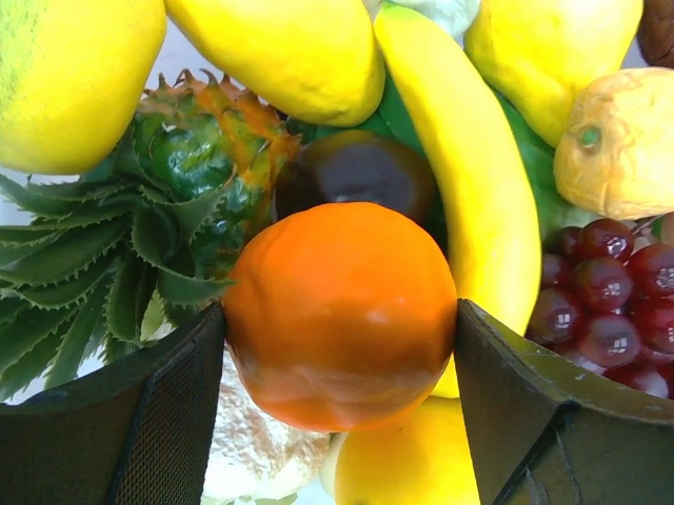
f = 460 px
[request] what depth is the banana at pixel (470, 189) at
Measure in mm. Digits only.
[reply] 160
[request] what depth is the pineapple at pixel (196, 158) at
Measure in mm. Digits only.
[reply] 168
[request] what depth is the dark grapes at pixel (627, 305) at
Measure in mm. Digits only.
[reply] 170
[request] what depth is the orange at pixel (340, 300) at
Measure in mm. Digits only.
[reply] 113
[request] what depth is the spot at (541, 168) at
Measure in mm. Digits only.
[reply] 207
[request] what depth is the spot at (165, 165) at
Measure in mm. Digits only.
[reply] 166
